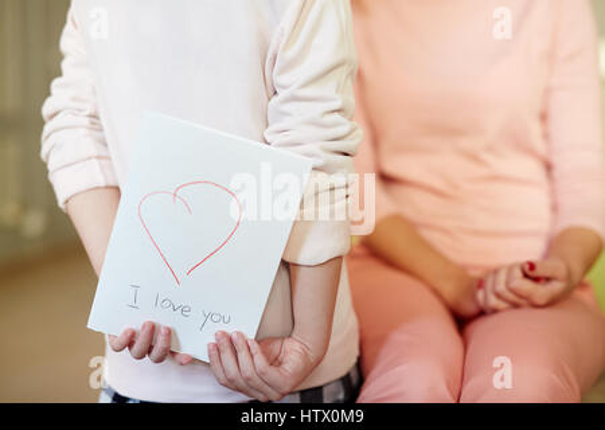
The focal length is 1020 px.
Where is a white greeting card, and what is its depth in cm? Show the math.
Pixel: (198, 233)
Edges: (136, 327), (244, 139)
Apparent size = sqrt((244 - 136)**2 + (327 - 139)**2) = 217 px
True size ~ 18.5 cm
Depth = focal length * true size / apparent size = 1020 * 18.5 / 217 = 87.0 cm
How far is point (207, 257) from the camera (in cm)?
87.3
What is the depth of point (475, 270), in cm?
119.3
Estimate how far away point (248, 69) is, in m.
0.88
